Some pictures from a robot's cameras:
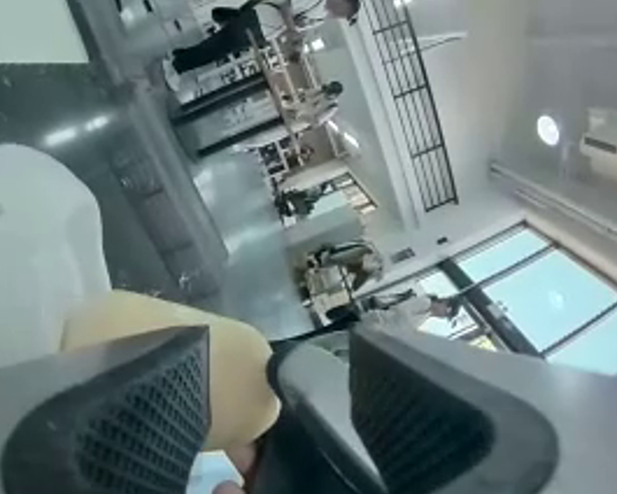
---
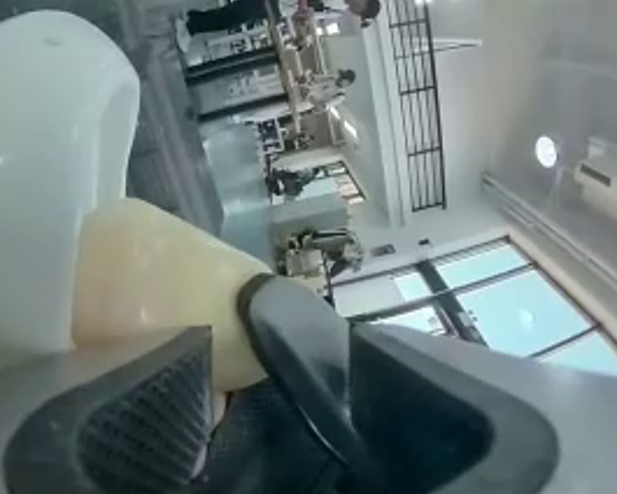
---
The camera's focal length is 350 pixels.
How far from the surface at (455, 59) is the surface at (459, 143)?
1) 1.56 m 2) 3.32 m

1

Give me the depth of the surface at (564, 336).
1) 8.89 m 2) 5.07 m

2

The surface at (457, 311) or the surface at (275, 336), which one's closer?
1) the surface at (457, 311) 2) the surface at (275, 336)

2

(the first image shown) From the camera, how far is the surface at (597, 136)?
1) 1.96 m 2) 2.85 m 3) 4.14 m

3

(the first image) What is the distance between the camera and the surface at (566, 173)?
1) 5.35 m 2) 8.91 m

1

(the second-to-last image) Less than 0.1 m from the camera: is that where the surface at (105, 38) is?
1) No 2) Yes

1

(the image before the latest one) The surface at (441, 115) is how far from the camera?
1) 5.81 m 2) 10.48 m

1

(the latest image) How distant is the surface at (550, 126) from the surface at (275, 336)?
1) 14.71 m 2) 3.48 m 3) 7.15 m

3

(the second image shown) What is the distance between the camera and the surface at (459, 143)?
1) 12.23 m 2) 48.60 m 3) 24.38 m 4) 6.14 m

4

